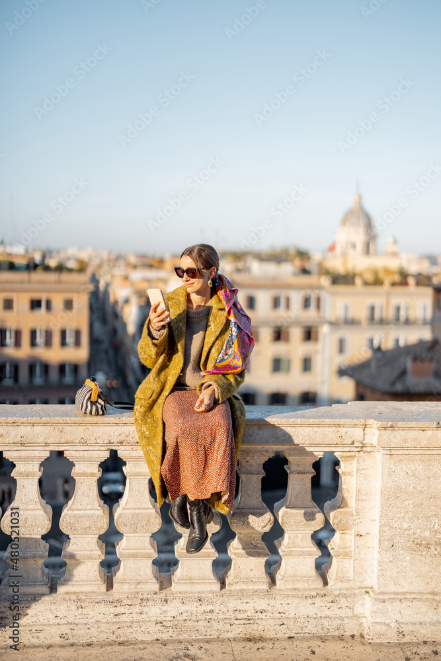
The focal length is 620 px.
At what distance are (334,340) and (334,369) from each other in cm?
208

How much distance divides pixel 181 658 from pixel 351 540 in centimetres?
102

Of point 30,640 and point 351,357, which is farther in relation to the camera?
point 351,357

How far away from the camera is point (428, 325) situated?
48688 millimetres

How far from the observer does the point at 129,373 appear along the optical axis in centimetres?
5856

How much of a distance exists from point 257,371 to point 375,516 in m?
40.0

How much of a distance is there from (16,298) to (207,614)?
3741 cm

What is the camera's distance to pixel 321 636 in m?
3.16

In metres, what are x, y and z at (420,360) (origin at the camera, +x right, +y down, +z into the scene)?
(9.20, 1.38, 28.53)

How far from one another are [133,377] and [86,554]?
51.5m

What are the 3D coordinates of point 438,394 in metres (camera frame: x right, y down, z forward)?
(9.57, 2.80, 27.25)

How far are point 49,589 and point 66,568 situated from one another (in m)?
0.14

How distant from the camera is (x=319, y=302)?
4559 cm

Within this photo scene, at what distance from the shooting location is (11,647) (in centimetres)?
299

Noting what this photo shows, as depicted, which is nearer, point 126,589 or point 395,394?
point 126,589

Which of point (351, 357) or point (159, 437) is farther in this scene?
point (351, 357)

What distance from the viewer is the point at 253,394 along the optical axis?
1699 inches

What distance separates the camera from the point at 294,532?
3.19 metres

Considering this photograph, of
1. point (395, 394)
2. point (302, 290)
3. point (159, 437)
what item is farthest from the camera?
point (302, 290)

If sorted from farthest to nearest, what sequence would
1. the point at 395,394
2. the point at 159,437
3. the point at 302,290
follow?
the point at 302,290, the point at 395,394, the point at 159,437

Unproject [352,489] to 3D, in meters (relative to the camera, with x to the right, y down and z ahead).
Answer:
(0.68, 0.82, 3.20)

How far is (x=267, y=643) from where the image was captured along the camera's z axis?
3084 millimetres

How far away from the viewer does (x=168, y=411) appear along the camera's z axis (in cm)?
294
